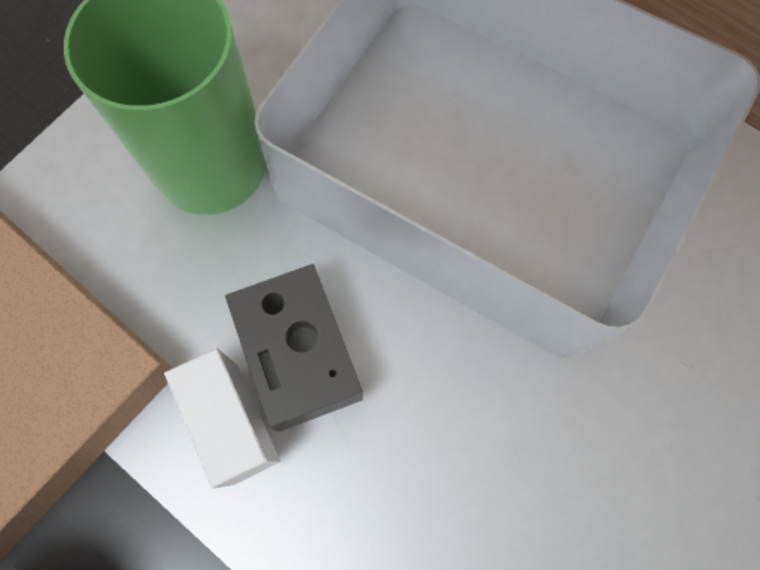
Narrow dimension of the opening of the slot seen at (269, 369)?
0.6 cm
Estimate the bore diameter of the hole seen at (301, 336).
1.7 cm
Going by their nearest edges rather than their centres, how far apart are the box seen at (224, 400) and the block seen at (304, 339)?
0.6 cm
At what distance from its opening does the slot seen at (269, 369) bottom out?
0.6 cm
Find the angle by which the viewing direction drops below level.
70 degrees
